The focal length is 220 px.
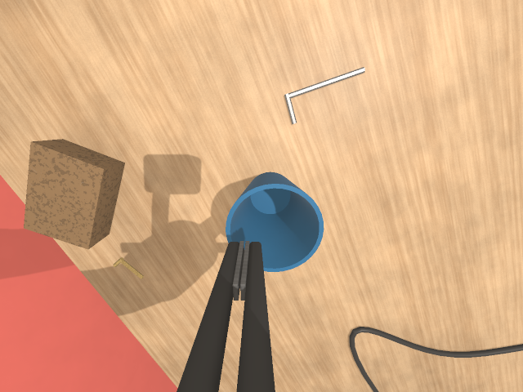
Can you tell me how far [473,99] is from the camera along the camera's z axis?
193 millimetres

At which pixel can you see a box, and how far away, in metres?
(71, 192), 0.187 metres

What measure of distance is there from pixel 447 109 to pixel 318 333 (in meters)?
0.281

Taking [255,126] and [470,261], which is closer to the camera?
[255,126]

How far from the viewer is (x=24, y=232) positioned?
17.79 inches

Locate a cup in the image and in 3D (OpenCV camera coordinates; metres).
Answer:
(276, 221), at (0.014, 0.024, 0.209)

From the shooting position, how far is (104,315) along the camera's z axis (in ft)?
1.760

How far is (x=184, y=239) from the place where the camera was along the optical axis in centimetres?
23.7

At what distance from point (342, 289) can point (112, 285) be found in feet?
0.881

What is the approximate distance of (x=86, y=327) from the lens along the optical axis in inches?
19.28

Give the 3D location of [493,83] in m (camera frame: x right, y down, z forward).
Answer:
(0.199, -0.096, 0.189)

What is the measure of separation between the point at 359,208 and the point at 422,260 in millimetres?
101

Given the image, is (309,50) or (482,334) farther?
(482,334)

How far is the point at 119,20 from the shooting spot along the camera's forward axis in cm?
17.5

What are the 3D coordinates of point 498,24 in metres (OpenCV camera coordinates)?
(0.189, -0.136, 0.176)

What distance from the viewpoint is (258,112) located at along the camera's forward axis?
0.197m

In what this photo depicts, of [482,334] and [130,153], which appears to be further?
[482,334]

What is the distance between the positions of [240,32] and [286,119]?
0.251 ft

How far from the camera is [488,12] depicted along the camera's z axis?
173mm

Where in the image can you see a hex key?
(317, 86)
